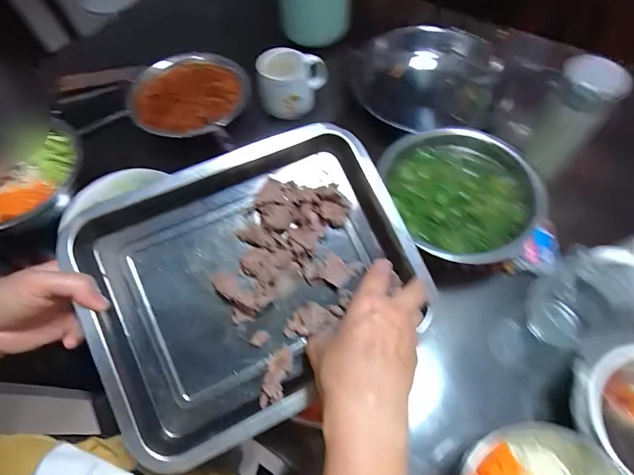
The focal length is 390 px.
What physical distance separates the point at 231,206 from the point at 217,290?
8.6cm

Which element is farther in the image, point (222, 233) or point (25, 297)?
point (222, 233)

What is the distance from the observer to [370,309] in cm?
28.5

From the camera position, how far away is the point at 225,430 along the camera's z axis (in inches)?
12.59

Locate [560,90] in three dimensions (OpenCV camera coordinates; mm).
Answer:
(288, -174, 464)

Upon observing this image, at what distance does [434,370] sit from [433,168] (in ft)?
1.051

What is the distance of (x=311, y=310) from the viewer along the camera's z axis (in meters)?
0.372

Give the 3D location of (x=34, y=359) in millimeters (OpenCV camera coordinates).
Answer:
(-525, 227, 718)

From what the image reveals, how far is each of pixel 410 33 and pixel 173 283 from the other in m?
0.665

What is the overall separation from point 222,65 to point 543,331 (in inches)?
27.34

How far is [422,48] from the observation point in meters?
0.757

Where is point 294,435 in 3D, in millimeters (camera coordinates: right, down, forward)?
(-32, 284, 552)

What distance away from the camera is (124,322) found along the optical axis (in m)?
0.345

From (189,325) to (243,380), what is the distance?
2.79 inches

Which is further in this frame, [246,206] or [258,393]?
[246,206]

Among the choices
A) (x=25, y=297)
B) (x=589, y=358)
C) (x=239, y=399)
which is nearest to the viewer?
(x=25, y=297)

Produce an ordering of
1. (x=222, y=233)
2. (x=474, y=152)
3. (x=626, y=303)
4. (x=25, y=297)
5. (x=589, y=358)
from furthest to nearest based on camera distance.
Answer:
1. (x=474, y=152)
2. (x=626, y=303)
3. (x=589, y=358)
4. (x=222, y=233)
5. (x=25, y=297)

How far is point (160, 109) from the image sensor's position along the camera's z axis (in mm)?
703

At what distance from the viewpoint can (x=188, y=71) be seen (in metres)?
0.728

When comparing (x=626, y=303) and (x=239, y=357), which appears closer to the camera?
(x=239, y=357)

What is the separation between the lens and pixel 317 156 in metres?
0.405

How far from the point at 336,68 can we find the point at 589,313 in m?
0.594

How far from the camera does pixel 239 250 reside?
37.6 centimetres
